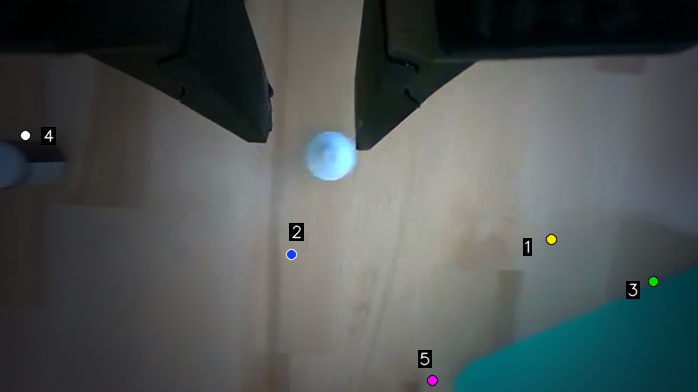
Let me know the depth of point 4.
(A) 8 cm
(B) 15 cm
(B)
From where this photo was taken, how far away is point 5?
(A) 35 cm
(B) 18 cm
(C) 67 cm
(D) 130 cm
(B)
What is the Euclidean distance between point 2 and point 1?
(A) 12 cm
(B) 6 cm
(A)
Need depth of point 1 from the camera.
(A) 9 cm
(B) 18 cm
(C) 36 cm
(B)
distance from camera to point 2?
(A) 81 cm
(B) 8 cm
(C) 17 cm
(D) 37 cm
(C)
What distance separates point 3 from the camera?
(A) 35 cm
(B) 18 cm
(B)
